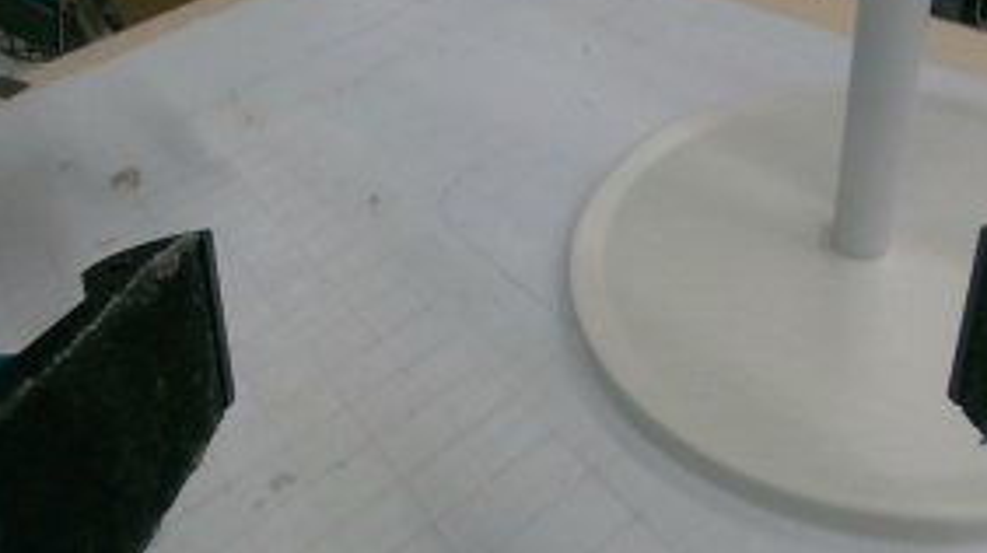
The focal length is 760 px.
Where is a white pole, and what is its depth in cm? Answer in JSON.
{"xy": [894, 33], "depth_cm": 21.0}
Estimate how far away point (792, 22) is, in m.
0.413
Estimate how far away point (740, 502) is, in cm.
21.8
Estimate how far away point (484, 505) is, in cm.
23.1
